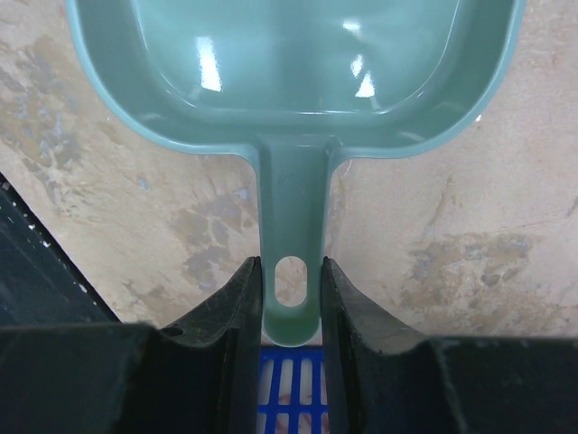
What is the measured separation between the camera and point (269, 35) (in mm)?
125

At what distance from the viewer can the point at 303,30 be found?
125 mm

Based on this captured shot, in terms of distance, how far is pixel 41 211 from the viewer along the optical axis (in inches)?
8.03

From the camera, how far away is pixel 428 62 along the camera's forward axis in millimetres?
128

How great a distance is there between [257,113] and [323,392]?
0.689 ft

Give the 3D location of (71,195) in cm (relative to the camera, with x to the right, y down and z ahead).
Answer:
(-12.6, -1.5, 19.7)

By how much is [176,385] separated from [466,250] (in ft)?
0.72

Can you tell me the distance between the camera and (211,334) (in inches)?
2.84

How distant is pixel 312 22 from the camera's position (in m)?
0.12

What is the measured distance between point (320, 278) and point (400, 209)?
0.09m

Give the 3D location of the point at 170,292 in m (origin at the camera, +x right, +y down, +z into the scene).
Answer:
(-0.089, 0.050, 0.252)

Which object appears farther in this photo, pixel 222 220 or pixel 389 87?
pixel 222 220

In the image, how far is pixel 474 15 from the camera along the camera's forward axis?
0.12m

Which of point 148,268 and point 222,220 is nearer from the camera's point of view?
point 222,220

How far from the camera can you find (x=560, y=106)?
0.548 feet

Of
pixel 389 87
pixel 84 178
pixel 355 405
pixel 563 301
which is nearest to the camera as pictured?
pixel 355 405

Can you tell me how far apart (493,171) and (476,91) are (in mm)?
92

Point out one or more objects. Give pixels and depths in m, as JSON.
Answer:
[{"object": "green dustpan", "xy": [289, 63], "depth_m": 0.130}]
